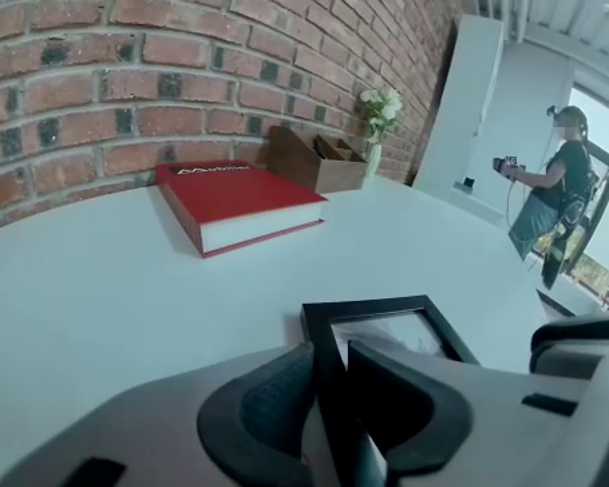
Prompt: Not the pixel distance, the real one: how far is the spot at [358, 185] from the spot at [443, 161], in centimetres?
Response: 94.2 cm

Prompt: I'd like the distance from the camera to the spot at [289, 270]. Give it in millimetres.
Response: 179 mm

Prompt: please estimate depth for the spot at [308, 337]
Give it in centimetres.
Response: 12.3 cm

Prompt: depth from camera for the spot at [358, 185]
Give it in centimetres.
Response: 49.6 cm

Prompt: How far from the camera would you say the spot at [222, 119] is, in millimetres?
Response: 346 mm

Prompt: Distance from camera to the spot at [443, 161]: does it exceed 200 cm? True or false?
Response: False

